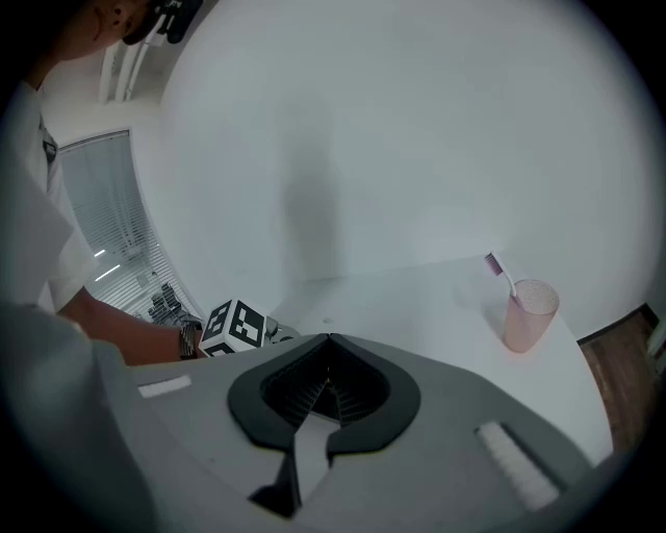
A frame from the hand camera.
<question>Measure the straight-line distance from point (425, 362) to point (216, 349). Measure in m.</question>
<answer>Approx. 0.216 meters</answer>
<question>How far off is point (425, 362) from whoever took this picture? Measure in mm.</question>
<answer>Approx. 65 millimeters</answer>
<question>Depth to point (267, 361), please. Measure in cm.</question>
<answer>Approx. 6.7 centimeters</answer>
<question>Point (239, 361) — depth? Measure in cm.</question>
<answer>Approx. 6.5 centimeters</answer>
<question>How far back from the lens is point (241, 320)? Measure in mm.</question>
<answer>Approx. 182 millimeters</answer>
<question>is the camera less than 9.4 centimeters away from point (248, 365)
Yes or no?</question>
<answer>Yes</answer>
